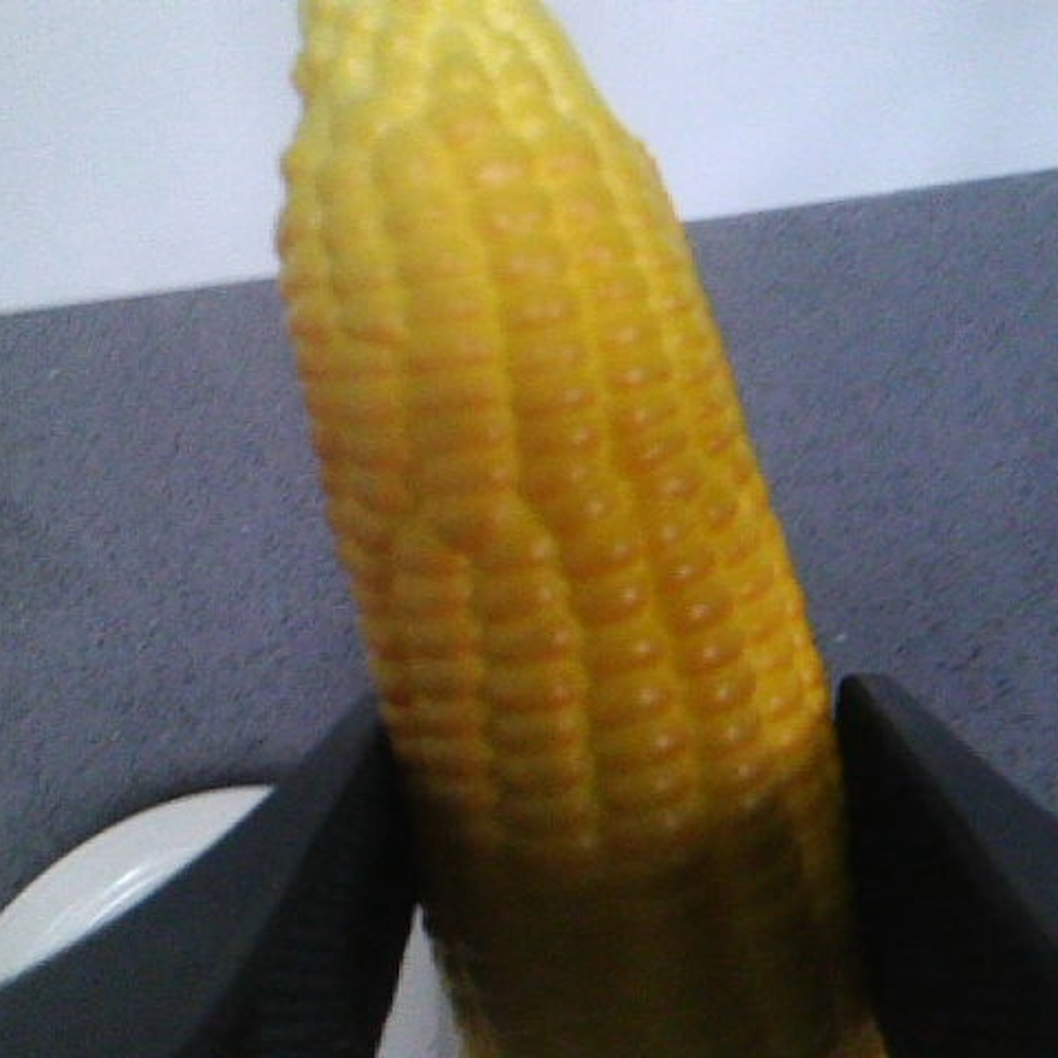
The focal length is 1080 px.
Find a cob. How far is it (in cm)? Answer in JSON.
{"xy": [543, 554], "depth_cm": 9.1}
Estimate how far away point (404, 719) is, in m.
0.10
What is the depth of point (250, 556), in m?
0.47
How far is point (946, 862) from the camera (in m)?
0.08
